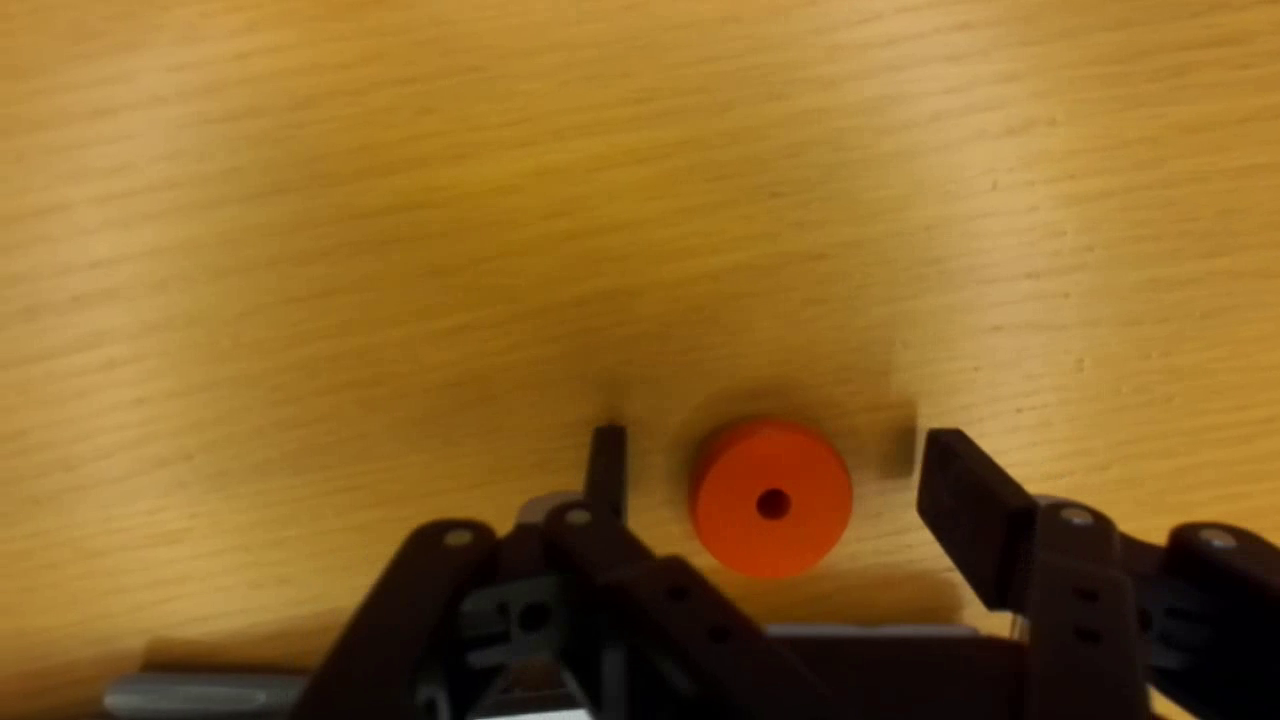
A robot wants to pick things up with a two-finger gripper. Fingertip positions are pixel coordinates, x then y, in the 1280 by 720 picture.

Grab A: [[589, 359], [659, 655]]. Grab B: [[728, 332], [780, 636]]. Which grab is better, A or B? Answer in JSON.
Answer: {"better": "B", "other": "misses"}

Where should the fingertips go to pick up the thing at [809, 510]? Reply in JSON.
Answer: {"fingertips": [[655, 550], [877, 431]]}

